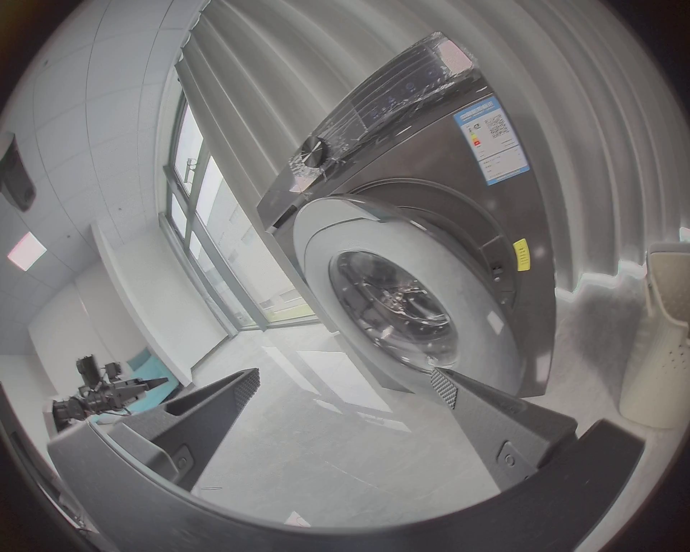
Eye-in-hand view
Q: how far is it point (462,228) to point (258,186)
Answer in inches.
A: Just about 41.5 inches.
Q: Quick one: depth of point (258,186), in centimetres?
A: 94.4 centimetres.
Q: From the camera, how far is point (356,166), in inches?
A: It's 11.4 inches away.
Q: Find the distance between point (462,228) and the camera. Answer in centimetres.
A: Close to 26.4 centimetres.
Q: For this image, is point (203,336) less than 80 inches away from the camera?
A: no
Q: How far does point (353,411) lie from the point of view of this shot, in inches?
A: About 26.8 inches.
